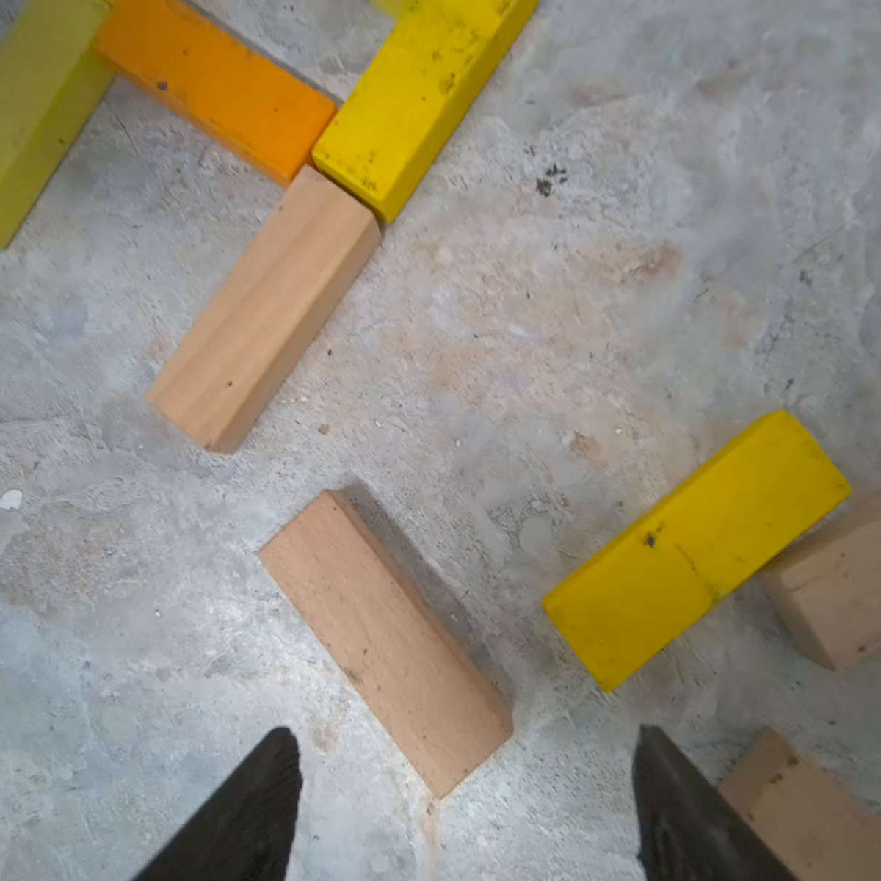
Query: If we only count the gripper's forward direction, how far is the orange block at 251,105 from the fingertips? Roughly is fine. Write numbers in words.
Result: Five inches
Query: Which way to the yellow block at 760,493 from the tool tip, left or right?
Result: Right
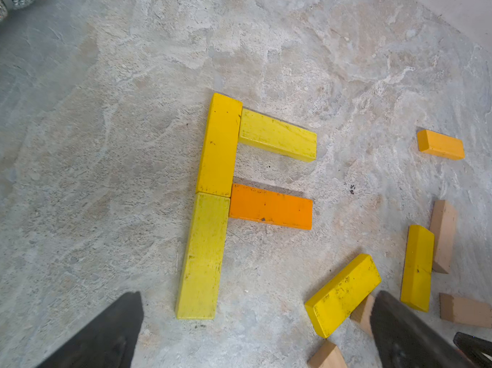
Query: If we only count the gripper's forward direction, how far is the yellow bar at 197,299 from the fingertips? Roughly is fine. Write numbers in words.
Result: Two inches
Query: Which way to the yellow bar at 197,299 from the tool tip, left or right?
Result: Left
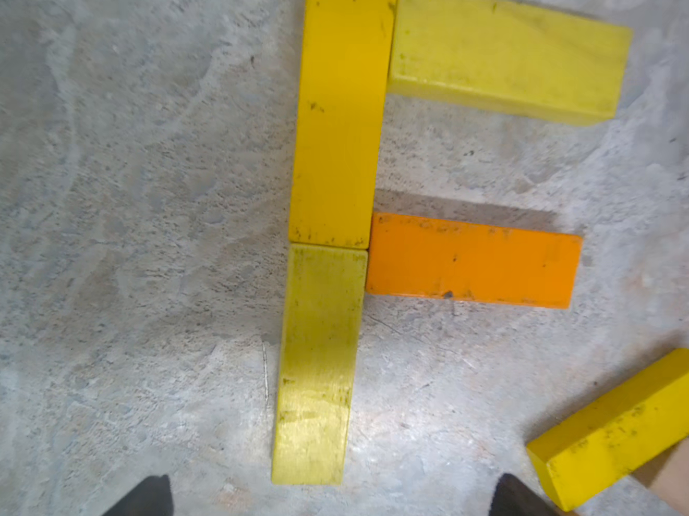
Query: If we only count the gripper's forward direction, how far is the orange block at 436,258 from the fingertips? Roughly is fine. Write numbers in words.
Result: Two inches
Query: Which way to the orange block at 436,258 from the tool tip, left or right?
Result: Right
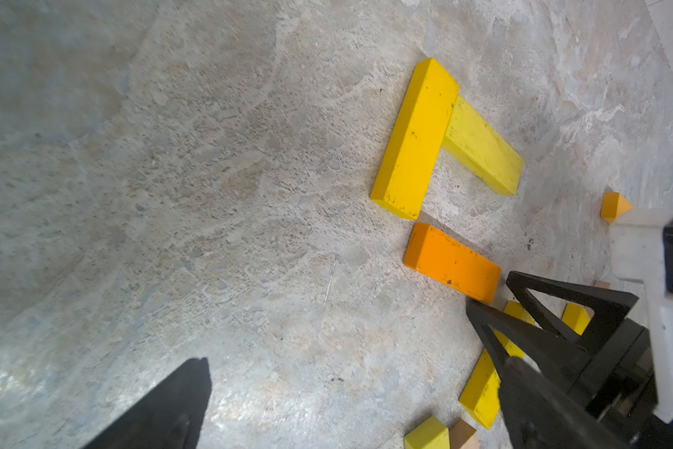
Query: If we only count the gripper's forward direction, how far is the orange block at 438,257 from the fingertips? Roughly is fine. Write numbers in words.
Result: Four inches
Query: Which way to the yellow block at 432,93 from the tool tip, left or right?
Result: Right
